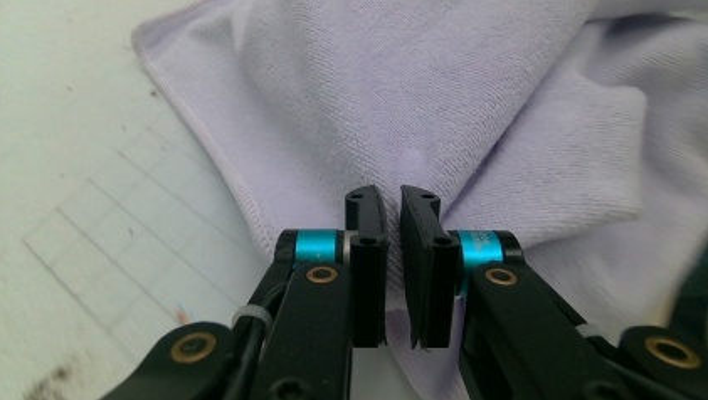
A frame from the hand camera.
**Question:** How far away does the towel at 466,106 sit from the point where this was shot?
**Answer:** 14.1 cm

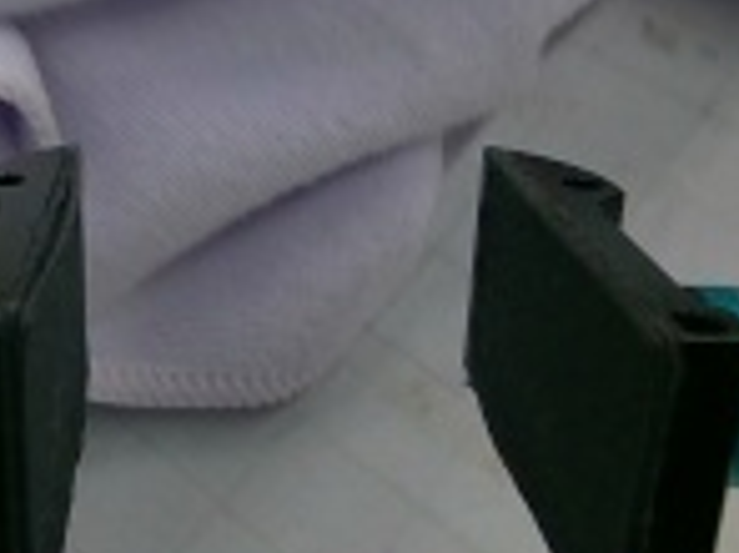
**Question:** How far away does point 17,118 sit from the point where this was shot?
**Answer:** 13.9 cm

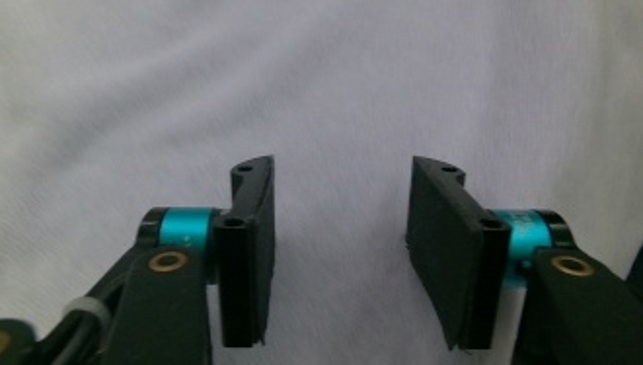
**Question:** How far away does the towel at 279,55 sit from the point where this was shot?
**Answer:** 15.0 cm

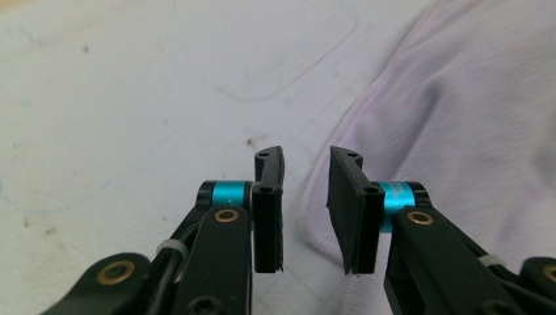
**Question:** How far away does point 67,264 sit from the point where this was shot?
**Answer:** 13.7 cm

